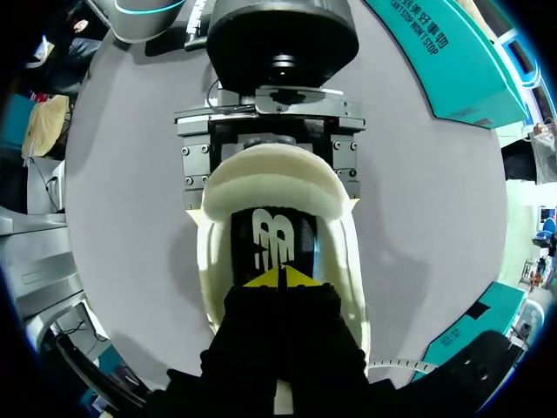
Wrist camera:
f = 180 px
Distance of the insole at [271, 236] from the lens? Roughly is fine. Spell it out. one hundred twenty-five millimetres
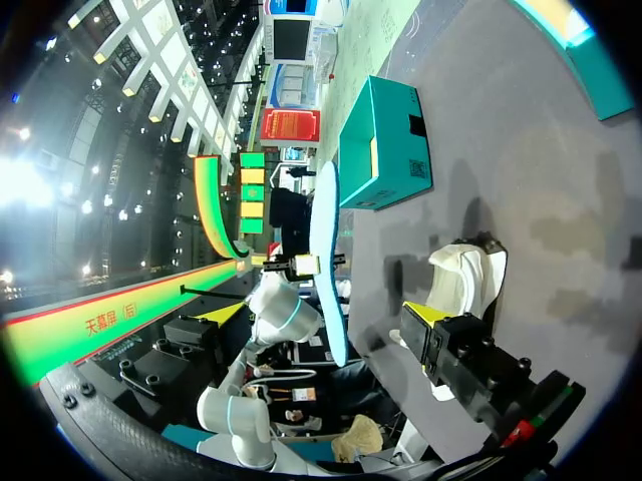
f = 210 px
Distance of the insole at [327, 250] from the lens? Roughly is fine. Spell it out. two hundred thirty-one millimetres
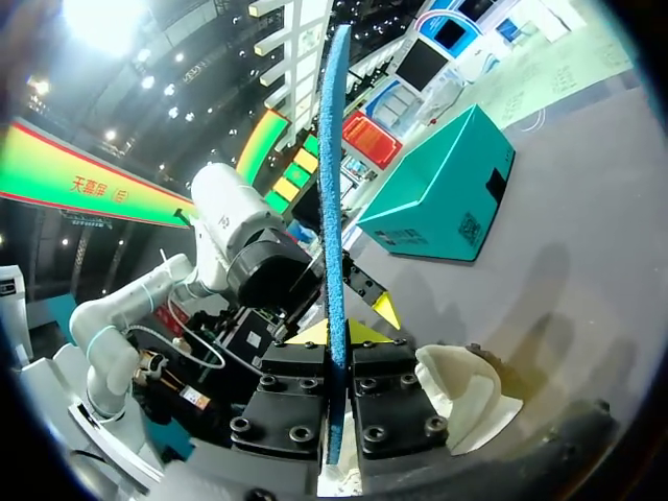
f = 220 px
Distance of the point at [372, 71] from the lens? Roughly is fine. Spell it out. six thousand eight hundred seventy-four millimetres
